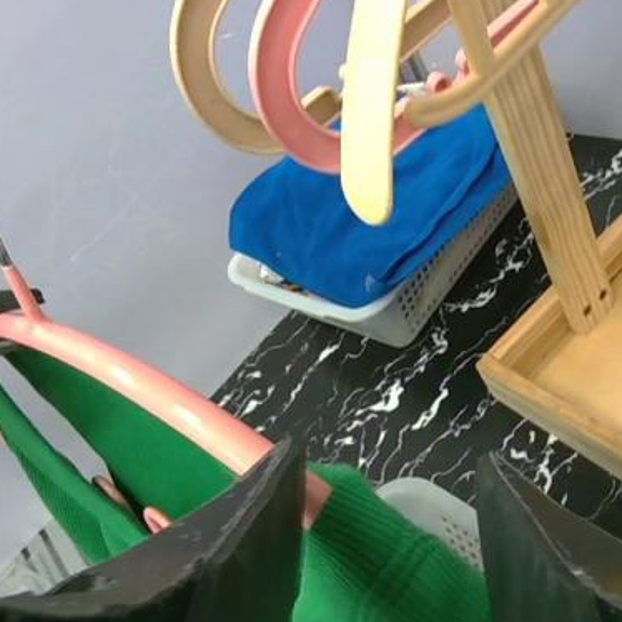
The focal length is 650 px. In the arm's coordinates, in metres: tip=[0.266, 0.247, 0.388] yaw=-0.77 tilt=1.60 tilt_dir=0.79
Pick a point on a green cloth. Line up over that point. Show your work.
Green cloth: at (389, 617)
Where the gripper would land: below the image
Offset right in the image: about -0.010 m
Offset up in the image: about -0.024 m, after correcting for the viewing angle (in raw pixels, the point is above the landing spot)
Image right, in the arm's axes = (cos(yaw), sin(yaw)) = (cos(-0.77), sin(-0.77)) = (0.718, -0.696)
Image up, in the arm's axes = (-sin(yaw), cos(yaw)) = (0.696, 0.718)
Move = offset right * image right + offset up * image up = -0.010 * (0.718, -0.696) + (-0.024) * (0.696, 0.718) = (-0.024, -0.010) m
New position = tip + move = (0.266, 0.247) + (-0.024, -0.010) = (0.242, 0.237) m
Length of the move = sqrt((-0.024)^2 + (-0.010)^2) = 0.026 m
Already lined up (within 0.02 m)? 0.026 >= 0.02, so no
